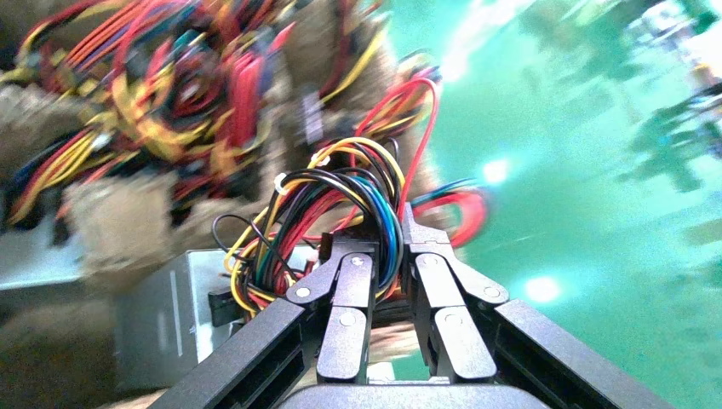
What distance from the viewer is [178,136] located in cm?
20.2

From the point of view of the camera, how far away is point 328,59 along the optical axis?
302 millimetres

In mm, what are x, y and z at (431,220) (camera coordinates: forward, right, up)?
(261, 48, -8)

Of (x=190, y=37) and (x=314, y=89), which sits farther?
(x=314, y=89)

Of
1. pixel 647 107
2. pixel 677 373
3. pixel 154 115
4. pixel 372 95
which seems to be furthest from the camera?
pixel 647 107

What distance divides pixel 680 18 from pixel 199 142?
19.516 feet

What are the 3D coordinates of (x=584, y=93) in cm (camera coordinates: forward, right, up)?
(314.6, 188.8, 98.6)

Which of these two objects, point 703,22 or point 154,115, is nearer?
point 154,115

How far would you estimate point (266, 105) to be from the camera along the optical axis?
226 mm

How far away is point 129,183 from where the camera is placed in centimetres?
21.3

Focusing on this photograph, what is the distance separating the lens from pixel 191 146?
213 millimetres

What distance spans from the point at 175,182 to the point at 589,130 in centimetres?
335.5

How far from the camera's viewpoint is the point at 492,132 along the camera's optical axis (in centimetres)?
217.3

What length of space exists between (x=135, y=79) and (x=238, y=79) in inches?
2.52

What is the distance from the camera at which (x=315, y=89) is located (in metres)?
0.309

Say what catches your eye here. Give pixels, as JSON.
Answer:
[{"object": "wires", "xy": [318, 210]}, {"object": "grey box", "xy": [162, 314]}]

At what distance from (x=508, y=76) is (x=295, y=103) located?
266.6 cm

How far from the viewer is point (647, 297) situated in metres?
2.392
